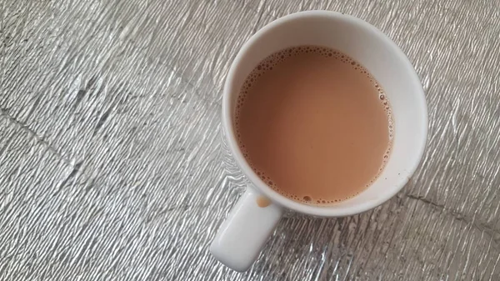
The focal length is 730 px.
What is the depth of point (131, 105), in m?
0.36
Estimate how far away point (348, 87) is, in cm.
34.7
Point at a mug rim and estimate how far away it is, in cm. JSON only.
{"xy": [252, 173], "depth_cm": 29.2}
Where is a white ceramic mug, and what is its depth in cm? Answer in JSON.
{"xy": [395, 86], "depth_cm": 32.5}
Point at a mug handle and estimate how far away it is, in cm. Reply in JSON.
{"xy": [245, 231], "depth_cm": 29.9}
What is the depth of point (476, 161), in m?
0.37
